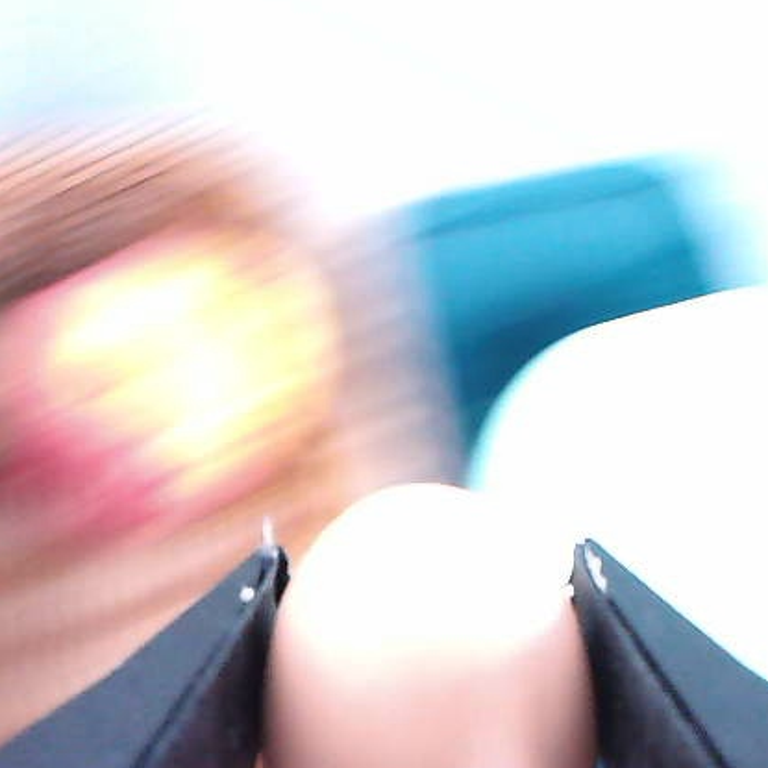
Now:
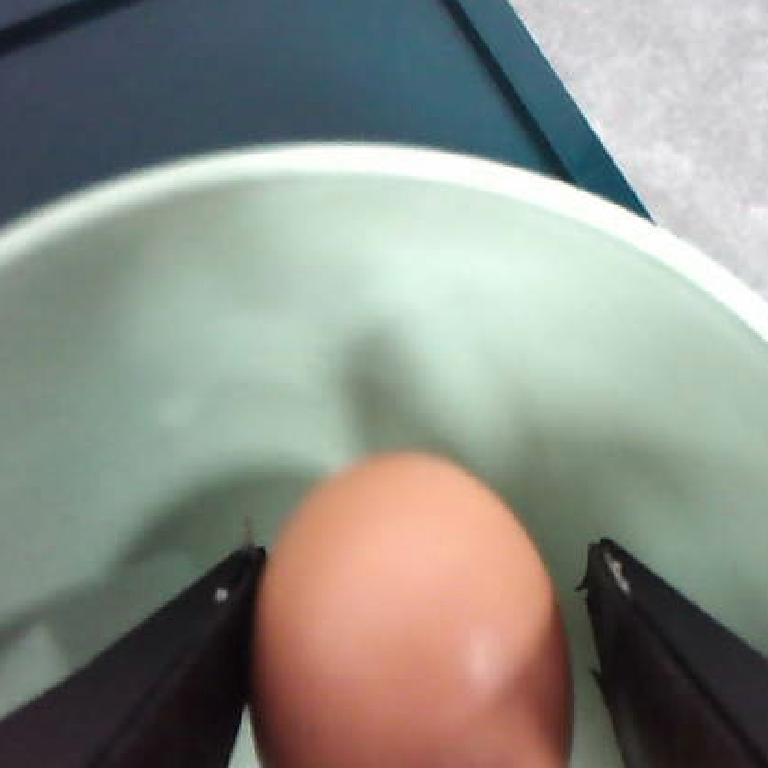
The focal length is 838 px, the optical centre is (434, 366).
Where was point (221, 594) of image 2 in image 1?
on the gripper
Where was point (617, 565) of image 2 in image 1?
on the gripper
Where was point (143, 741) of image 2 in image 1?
on the gripper
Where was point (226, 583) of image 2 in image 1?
on the gripper
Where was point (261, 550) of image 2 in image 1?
on the gripper
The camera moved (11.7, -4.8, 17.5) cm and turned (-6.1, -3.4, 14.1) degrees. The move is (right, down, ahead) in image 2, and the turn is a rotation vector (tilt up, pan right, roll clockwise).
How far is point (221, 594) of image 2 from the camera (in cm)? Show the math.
Match in image 1: it moves with the camera, so can't triangulate
Depth by eye ≈ 10.8 cm
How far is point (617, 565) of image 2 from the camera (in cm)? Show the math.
Match in image 1: it moves with the camera, so can't triangulate
Depth by eye ≈ 11.7 cm
